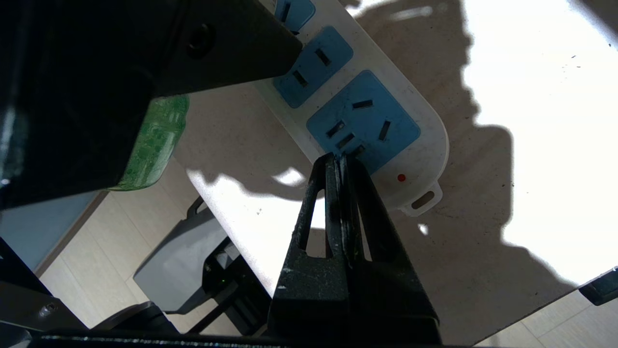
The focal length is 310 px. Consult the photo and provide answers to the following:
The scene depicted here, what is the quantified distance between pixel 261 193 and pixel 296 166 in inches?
0.90

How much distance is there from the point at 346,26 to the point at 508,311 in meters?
0.131

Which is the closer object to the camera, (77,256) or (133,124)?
(133,124)

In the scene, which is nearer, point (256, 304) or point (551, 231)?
point (551, 231)

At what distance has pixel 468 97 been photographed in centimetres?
12.6

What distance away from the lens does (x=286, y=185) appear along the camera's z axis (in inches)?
6.05

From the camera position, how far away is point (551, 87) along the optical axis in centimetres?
11.7

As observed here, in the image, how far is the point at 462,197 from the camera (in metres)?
0.128

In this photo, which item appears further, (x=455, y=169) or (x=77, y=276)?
(x=77, y=276)

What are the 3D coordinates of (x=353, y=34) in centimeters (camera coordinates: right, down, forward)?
(1.8, -5.7, 12.5)

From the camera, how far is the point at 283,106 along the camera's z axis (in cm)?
13.7

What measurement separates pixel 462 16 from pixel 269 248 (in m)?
0.135

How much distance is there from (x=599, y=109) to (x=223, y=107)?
16.0 cm

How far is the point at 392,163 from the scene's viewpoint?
0.128 m

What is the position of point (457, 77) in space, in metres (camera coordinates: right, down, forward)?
(0.061, -0.040, 0.128)

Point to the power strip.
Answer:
(425,145)

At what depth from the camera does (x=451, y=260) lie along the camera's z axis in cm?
13.0

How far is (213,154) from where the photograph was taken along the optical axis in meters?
0.167
